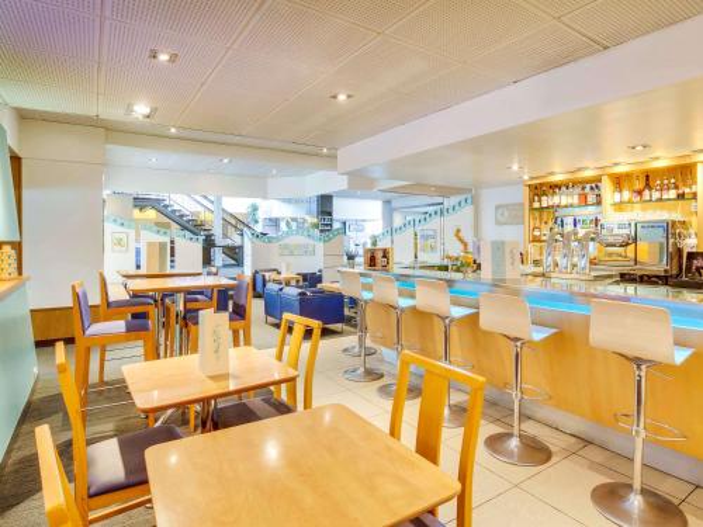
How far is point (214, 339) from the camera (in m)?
2.10
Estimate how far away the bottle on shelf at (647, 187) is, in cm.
598.8
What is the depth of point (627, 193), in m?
6.20
